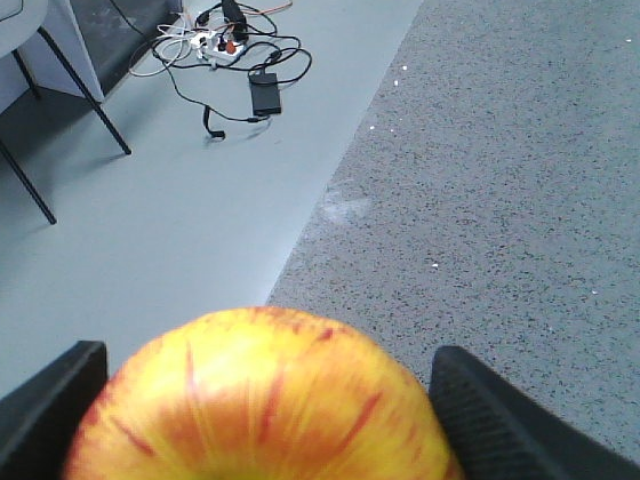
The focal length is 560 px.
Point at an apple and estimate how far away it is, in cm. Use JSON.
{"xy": [257, 421], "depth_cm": 8.7}
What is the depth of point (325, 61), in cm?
215.6
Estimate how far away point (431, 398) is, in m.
0.109
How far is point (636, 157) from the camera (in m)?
0.598
